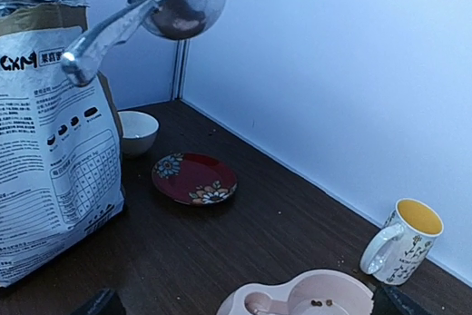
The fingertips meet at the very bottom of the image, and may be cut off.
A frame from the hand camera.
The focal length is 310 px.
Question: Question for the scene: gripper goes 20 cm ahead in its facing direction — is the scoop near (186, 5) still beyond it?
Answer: nope

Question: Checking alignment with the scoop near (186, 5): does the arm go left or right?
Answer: I'd say left.

